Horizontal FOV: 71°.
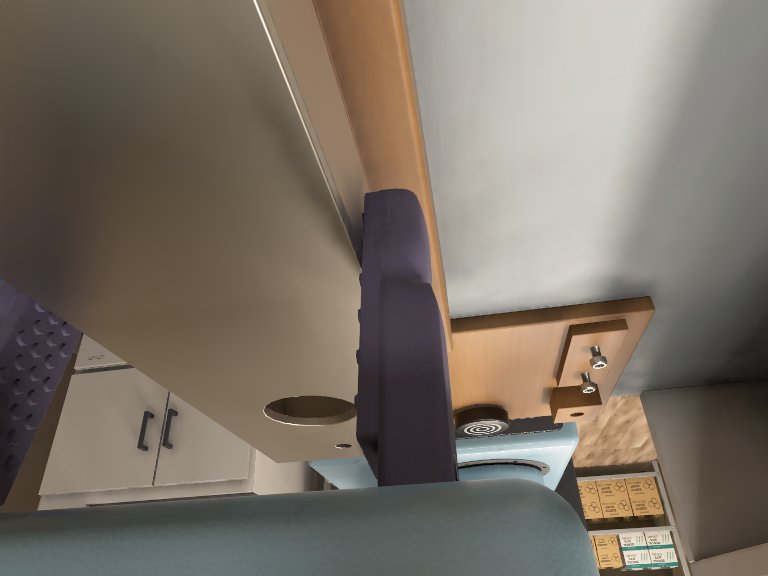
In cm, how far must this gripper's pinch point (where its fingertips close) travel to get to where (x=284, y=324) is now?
3.0

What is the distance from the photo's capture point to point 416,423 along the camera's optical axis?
7.5cm

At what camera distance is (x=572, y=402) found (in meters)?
0.37

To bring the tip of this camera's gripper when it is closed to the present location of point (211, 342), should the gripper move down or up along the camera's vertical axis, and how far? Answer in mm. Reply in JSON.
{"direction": "down", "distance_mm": 28}

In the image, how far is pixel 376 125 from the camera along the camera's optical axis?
0.13m

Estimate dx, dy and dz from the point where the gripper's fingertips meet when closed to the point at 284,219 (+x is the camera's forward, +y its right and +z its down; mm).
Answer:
(-29, -13, 3)

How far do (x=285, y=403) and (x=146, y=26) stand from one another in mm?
198

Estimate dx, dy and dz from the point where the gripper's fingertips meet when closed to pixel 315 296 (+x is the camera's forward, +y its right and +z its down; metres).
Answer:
(-0.007, -0.011, 0.016)

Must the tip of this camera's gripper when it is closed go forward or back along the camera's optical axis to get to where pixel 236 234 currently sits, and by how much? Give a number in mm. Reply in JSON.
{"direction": "back", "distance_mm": 26}

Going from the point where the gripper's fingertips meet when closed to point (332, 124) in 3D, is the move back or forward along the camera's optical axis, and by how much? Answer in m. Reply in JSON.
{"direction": "back", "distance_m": 0.028}

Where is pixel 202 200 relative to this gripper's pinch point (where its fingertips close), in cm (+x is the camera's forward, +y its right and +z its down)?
(-3.4, -2.5, 0.1)

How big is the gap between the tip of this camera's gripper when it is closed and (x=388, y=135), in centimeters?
3.1

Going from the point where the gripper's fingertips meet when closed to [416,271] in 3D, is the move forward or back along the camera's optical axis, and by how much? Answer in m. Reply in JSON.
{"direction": "back", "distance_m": 0.021}

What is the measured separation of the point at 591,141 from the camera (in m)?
0.20

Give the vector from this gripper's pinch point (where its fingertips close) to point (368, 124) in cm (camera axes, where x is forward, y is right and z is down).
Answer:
(1.6, 0.0, -2.6)

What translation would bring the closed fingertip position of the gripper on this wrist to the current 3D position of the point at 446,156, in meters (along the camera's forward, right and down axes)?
(0.082, 0.027, -0.034)

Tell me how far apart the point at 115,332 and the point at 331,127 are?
7.1cm

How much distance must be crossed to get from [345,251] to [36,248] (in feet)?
0.17

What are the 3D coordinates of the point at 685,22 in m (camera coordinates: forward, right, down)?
(0.157, 0.088, -0.077)

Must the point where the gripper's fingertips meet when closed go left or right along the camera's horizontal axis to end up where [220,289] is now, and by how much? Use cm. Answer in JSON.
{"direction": "left", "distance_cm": 2.9}
